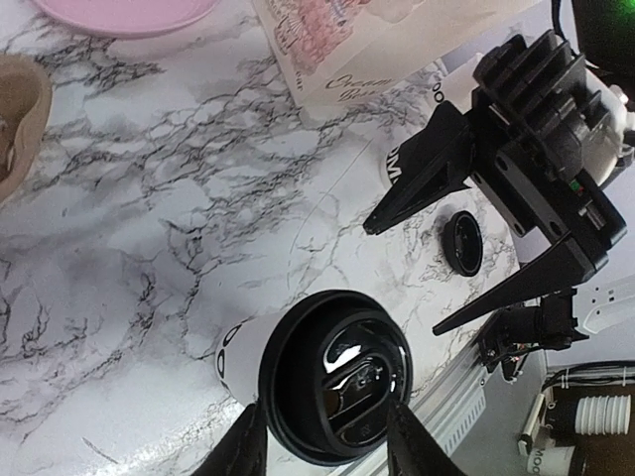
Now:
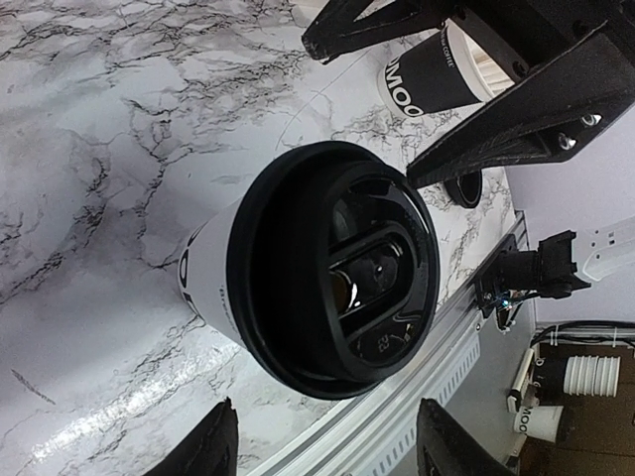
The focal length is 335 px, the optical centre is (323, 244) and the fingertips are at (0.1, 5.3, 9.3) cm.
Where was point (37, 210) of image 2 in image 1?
[98, 316]
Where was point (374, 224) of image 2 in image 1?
[360, 353]
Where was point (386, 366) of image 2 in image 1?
[367, 444]
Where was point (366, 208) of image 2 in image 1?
[354, 343]
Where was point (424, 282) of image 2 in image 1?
[398, 384]
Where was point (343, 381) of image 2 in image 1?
[333, 455]
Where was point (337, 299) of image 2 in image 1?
[329, 408]
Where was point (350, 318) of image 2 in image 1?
[339, 417]
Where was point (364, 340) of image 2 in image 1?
[349, 431]
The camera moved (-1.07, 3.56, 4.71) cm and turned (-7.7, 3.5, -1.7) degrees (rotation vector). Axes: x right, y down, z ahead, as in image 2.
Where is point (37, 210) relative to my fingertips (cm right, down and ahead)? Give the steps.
Match in image 1: (98, 316)
Lens distortion: too large to triangulate
Depth by eye ≈ 12.7 cm
Right of the camera ≈ -14.6 cm
Down from the camera ≈ -1.7 cm
Offset = (right, down, depth) - fingertips = (-14.6, -1.7, 12.7) - (0.1, 5.3, 9.3) = (-14.7, -7.0, 3.4) cm
Would the fingertips close on that exact spot? no
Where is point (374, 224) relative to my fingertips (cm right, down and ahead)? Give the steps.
Match in image 1: (360, 353)
Lens distortion: small
Corrected for the turn = (360, 353) rotated by (7.7, -3.5, 1.7) degrees = (336, 305)
Disparity in y = 305 - 224 = 81 px
Pixels from centre = 305 - 244 = 61 px
Depth = (focal length * move down - pixels from centre * move ahead) / disparity = (335 * 3.56 - 61 * 4.71) / 81 = (1192.6 - 287.31) / 81 = 905.29 / 81 = 11.2 cm
Right of the camera = (x - centre x) * depth / focal length = (374 - 323) * 11.2 / 335 = 1.7 cm
Down from the camera = (y - centre y) * depth / focal length = (224 - 244) * 11.2 / 335 = -0.7 cm
Offset = (right, down, depth) - fingertips = (1.7, -0.7, 11.2) - (0.1, 5.3, 9.3) = (1.6, -6.0, 1.9) cm
Would the fingertips close on that exact spot? no
